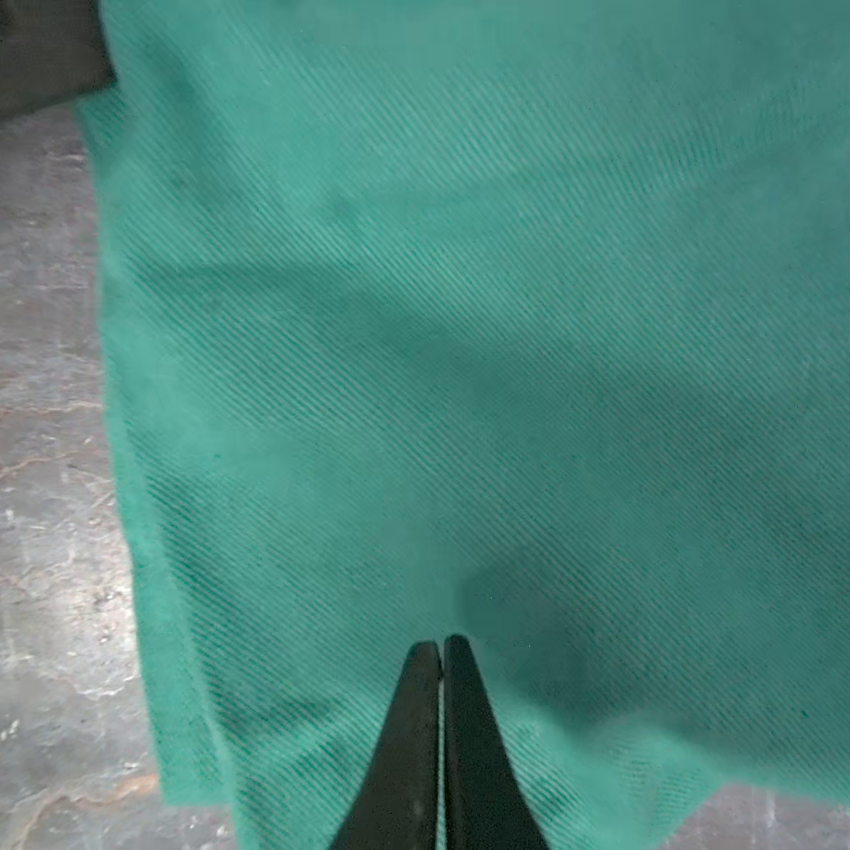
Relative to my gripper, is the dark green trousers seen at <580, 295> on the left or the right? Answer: right
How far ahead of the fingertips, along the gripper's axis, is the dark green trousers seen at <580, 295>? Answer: 46 mm
